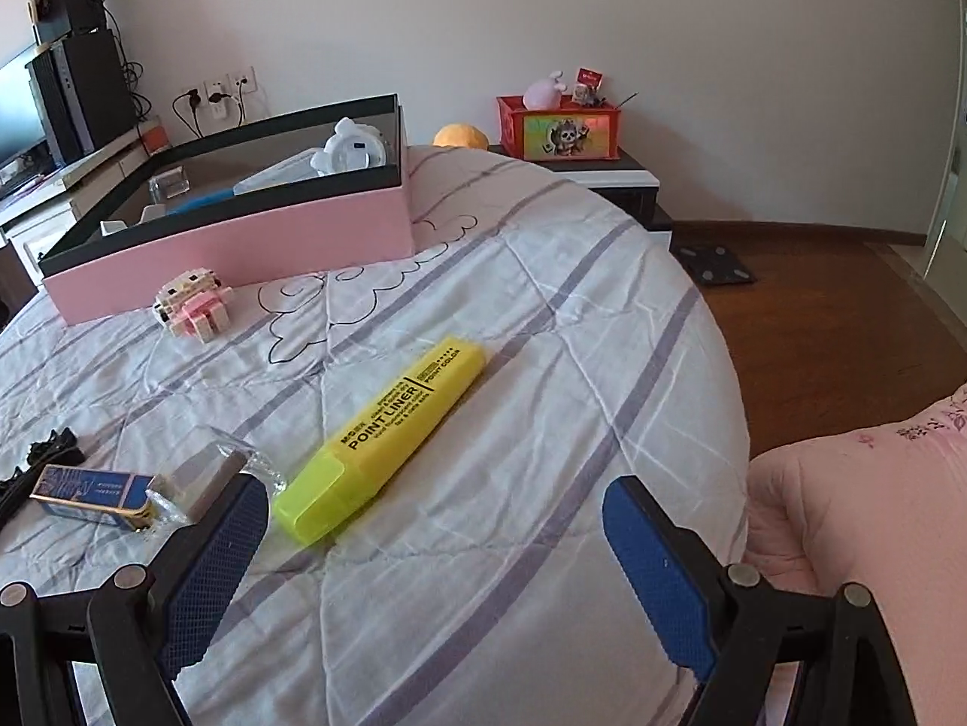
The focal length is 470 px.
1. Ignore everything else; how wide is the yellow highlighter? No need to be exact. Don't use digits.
twenty-four millimetres
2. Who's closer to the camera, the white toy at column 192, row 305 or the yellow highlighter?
the yellow highlighter
